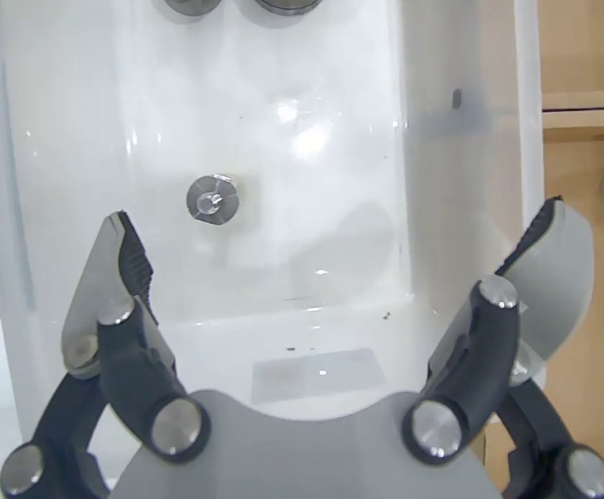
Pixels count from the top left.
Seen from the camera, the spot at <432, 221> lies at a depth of 7.9 in.
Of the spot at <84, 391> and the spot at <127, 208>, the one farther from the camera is the spot at <127, 208>.
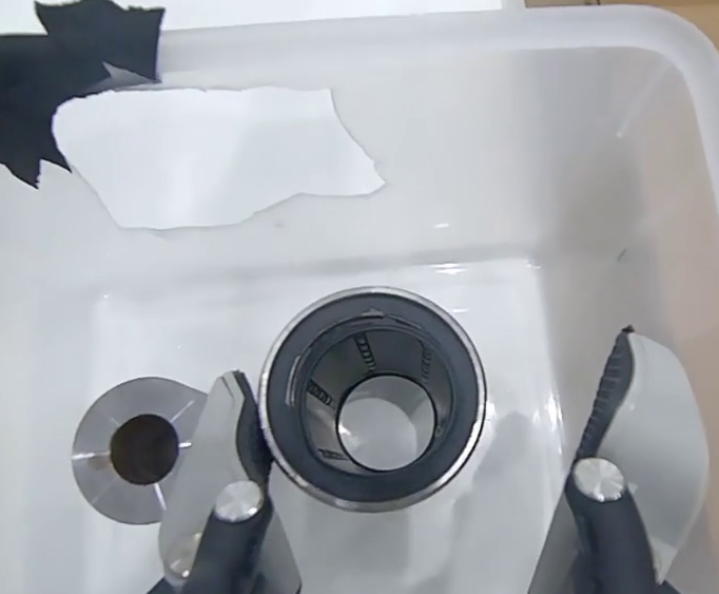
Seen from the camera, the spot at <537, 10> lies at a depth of 4.1 in.
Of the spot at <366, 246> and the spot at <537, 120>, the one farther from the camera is the spot at <366, 246>.
